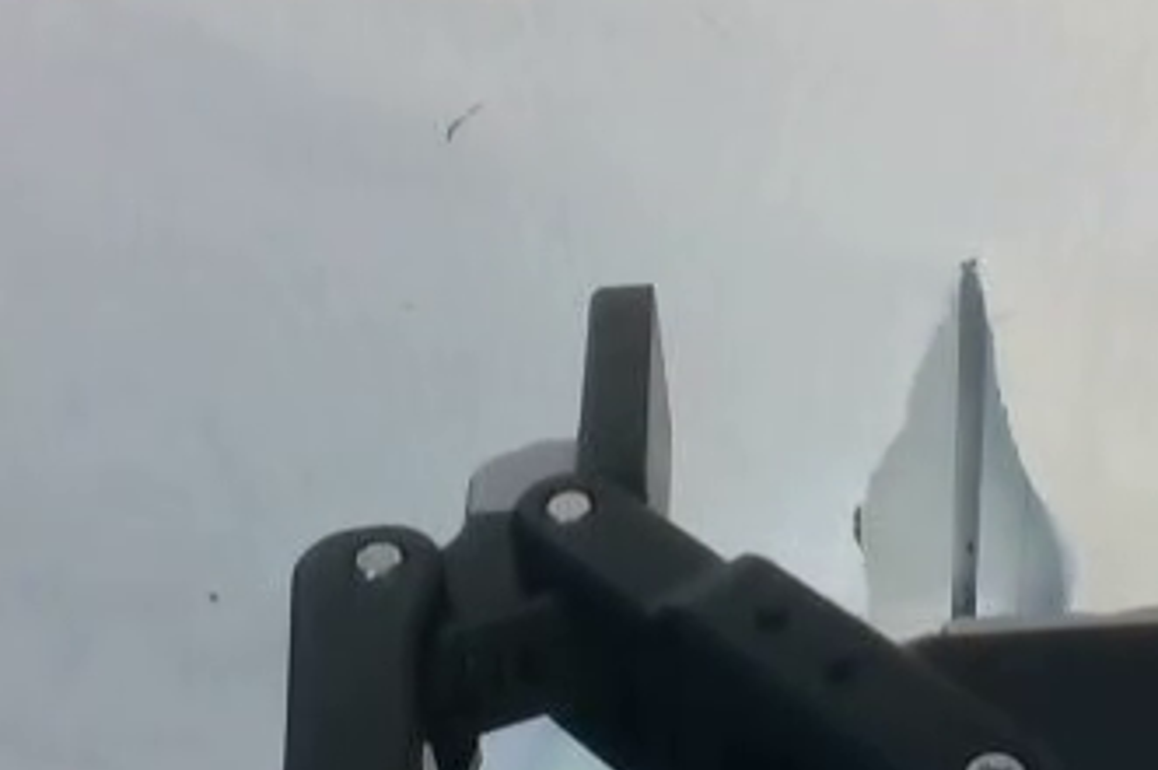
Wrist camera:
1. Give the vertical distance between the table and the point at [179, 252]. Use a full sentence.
Measured up from the table, the point at [179, 252] is at 0mm.
